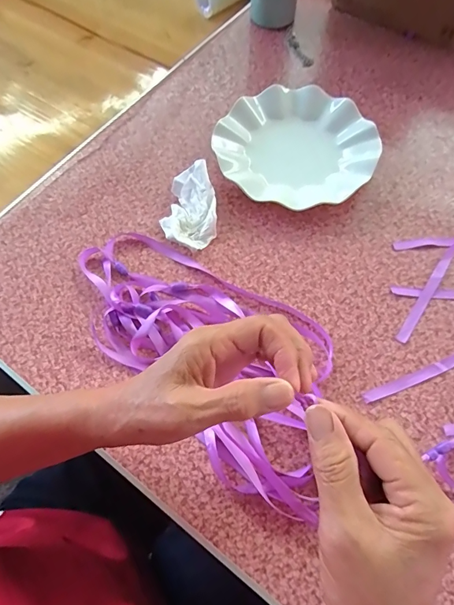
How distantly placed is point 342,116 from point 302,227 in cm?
15.9

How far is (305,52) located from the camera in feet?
1.829

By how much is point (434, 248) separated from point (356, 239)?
8.2 centimetres

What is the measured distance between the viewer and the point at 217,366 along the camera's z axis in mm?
256

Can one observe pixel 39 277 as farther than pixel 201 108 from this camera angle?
No

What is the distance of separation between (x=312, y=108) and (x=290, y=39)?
15.4 cm

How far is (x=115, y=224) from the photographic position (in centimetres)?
44.8

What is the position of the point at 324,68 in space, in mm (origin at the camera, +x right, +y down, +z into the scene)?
(132, -318, 545)

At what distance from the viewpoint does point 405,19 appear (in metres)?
0.550

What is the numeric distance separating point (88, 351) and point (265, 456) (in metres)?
0.192

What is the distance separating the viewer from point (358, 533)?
0.193 metres

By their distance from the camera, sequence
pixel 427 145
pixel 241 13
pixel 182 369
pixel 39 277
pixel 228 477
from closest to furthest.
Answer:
pixel 182 369, pixel 228 477, pixel 39 277, pixel 427 145, pixel 241 13

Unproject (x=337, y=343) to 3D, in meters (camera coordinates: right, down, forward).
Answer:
(0.106, 0.039, 0.386)

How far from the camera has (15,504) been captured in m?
0.481

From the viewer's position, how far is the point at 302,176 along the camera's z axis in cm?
46.2

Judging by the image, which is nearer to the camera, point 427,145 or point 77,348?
point 77,348

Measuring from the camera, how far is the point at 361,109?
1.672 feet

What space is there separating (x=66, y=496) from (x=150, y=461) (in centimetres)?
19.8

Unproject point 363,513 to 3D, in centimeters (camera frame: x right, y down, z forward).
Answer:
(6.7, 10.5, 19.9)

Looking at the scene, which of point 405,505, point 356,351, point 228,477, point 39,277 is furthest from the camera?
point 39,277

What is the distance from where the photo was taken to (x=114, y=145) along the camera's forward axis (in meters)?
0.490

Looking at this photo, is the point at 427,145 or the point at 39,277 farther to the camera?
the point at 427,145

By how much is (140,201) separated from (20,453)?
290 millimetres
